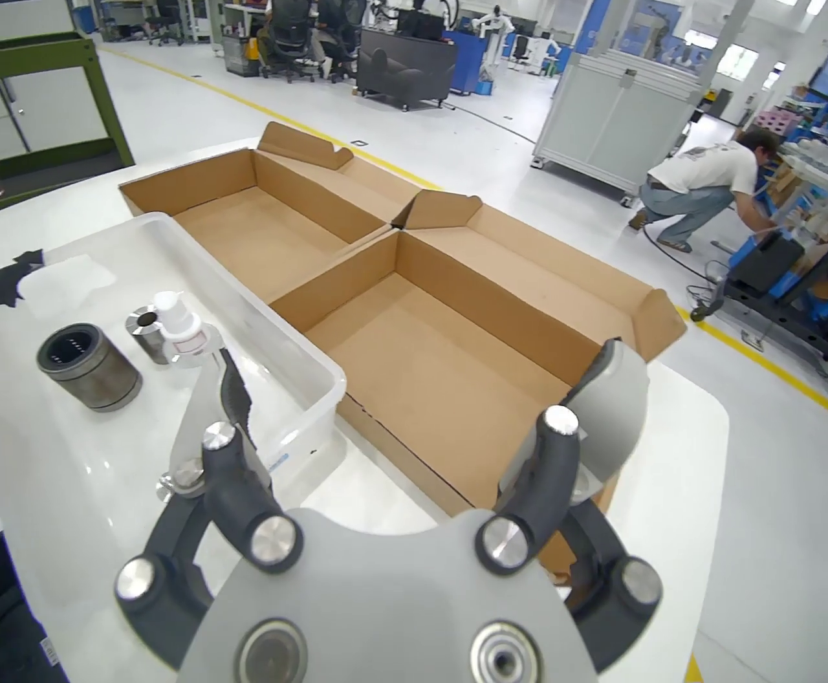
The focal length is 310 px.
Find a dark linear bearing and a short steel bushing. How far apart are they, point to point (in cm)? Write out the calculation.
Dark linear bearing: pixel (86, 368), depth ≈ 23.8 cm
Short steel bushing: pixel (146, 335), depth ≈ 28.0 cm
Gap in the image plane ≈ 3.2 cm
Depth gap = 28.0 - 23.8 = 4.2 cm
Total distance = √(gap in the image plane² + depth gap²) = √(3.2² + 4.2²) = 5.3 cm
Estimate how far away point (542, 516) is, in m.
0.065
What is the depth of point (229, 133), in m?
2.265
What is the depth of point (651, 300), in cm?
42.7
